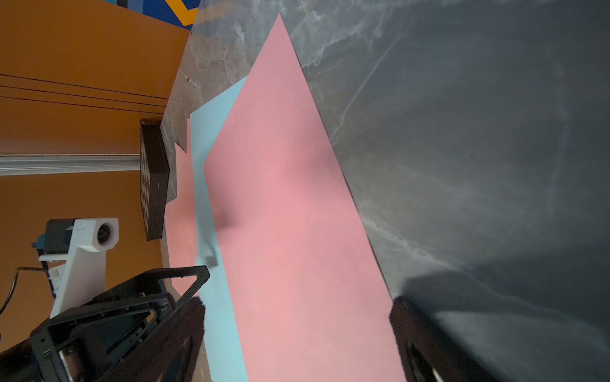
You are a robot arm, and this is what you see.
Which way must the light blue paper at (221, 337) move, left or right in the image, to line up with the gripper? Right
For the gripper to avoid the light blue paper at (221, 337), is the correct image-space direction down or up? Up
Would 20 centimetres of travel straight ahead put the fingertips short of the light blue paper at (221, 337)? No
